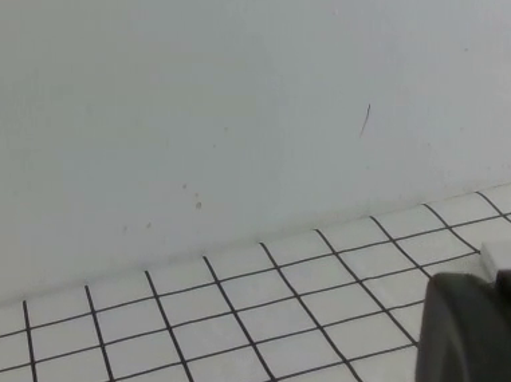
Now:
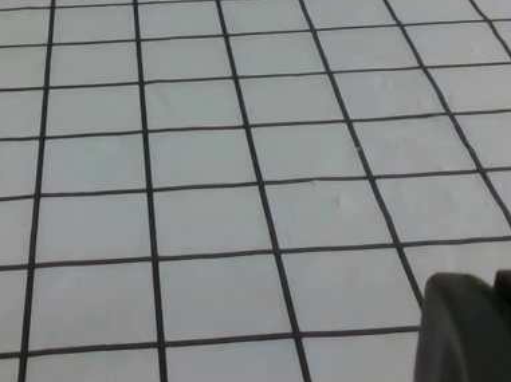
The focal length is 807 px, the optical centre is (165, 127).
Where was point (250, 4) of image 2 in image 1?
[141, 378]
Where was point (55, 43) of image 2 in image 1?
out of view
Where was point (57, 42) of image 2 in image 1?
out of view
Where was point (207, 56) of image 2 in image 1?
out of view
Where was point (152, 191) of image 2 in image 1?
out of view
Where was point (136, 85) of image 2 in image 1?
out of view
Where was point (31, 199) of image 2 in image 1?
out of view
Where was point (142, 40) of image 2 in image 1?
out of view
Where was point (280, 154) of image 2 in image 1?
out of view
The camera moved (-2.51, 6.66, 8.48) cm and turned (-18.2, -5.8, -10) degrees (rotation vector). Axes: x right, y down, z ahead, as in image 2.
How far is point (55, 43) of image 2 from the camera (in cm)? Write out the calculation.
In image 1: out of view, so can't triangulate
Depth ≈ 47.4 cm
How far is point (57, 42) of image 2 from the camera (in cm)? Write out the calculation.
In image 1: out of view, so can't triangulate
Depth ≈ 47.5 cm
